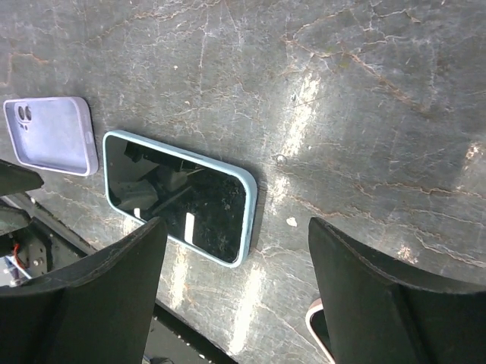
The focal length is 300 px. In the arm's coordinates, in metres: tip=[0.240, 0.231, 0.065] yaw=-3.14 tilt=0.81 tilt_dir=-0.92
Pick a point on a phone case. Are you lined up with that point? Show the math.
Phone case: pixel (247, 180)
Spot straight below the gripper: (282, 196)
Error right in the image ≈ -0.021 m
Error up in the image ≈ 0.011 m
Image right, in the arm's axes = (cos(yaw), sin(yaw)) = (cos(-3.14), sin(-3.14)) = (-1.000, -0.002)
Image up, in the arm's axes = (-sin(yaw), cos(yaw)) = (0.002, -1.000)
Move = error right × image right + error up × image up = -0.021 × (-1.000, -0.002) + 0.011 × (0.002, -1.000) = (0.021, -0.011) m
New position = tip + move = (0.240, 0.231) + (0.021, -0.011) = (0.261, 0.220) m
Distance to move = √(0.021² + (-0.011)²) = 0.024 m
Lined up (within 0.02 m)? 0.024 ≥ 0.02, so no
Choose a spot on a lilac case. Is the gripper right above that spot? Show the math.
Lilac case: pixel (49, 128)
Spot straight below the gripper: (282, 196)
Error right in the image ≈ -0.269 m
Error up in the image ≈ 0.035 m
Image right, in the arm's axes = (cos(yaw), sin(yaw)) = (cos(-3.14), sin(-3.14)) = (-1.000, -0.002)
Image up, in the arm's axes = (-sin(yaw), cos(yaw)) = (0.002, -1.000)
Move = error right × image right + error up × image up = -0.269 × (-1.000, -0.002) + 0.035 × (0.002, -1.000) = (0.269, -0.034) m
New position = tip + move = (0.240, 0.231) + (0.269, -0.034) = (0.509, 0.197) m
Distance to move = √(0.269² + (-0.034)²) = 0.271 m
Lined up (within 0.02 m)? 0.271 ≥ 0.02, so no
